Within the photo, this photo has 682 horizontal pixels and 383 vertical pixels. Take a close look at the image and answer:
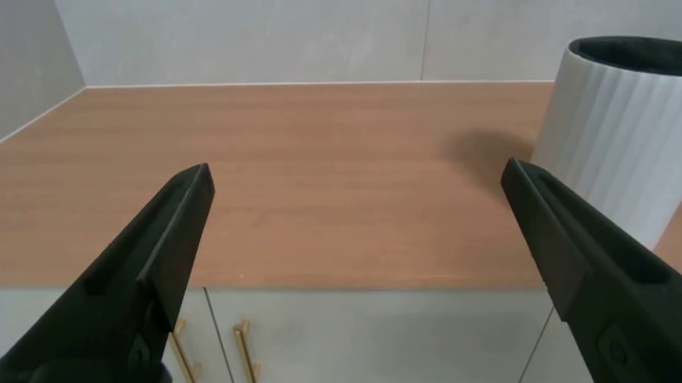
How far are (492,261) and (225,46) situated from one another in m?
0.669

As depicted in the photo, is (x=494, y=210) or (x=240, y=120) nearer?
(x=494, y=210)

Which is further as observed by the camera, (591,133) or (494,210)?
(494,210)

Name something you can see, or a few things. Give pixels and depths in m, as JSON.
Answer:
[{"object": "holder", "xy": [626, 127], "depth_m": 0.326}]

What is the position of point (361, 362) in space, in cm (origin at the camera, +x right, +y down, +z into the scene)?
(2.4, 20.4, 46.7)

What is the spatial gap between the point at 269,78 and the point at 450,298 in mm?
620

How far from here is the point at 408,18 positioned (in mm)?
776

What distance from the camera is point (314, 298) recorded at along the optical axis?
0.392 m

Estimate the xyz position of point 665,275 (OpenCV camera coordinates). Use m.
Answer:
(0.067, 0.018, 0.082)

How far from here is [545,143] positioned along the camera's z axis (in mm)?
392

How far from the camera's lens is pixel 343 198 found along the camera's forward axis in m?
0.477

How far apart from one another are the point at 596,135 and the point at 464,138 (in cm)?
27.9

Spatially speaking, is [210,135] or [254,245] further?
[210,135]

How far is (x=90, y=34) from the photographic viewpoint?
2.520ft

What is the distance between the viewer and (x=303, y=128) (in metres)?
0.645

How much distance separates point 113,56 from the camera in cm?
79.5

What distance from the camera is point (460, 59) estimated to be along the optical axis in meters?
0.827

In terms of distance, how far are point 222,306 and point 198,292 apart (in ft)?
0.102
